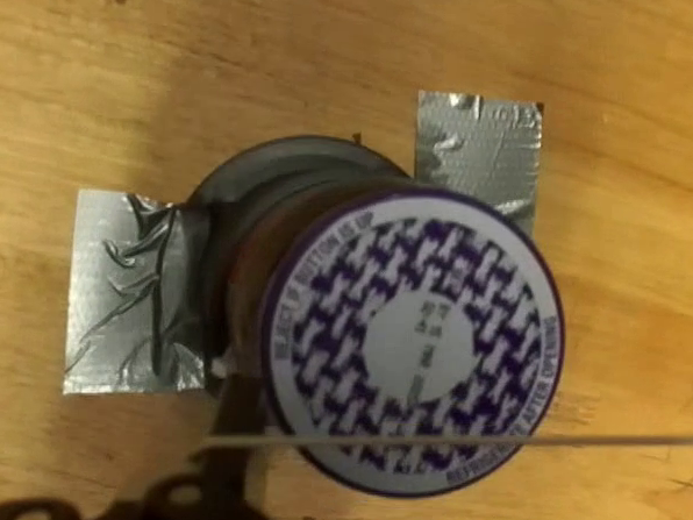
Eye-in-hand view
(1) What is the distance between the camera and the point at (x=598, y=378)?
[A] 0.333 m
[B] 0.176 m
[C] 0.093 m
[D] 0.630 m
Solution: A
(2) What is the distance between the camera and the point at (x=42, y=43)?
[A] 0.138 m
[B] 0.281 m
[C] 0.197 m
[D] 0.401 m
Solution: B
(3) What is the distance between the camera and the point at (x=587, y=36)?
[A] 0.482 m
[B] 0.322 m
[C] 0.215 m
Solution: B
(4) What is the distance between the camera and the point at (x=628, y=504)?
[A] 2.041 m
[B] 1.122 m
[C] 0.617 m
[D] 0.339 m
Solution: D
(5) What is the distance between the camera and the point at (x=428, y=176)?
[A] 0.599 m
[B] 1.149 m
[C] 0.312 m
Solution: C
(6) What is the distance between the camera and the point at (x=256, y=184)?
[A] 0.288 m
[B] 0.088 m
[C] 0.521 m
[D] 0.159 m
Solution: A
